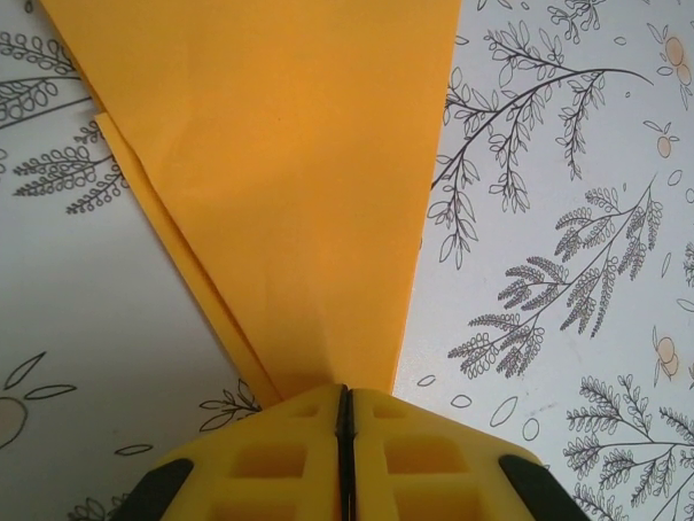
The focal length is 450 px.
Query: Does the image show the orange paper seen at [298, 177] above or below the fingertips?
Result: above
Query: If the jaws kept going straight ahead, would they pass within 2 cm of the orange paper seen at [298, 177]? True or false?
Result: false
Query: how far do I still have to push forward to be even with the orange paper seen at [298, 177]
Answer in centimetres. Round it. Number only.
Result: 2
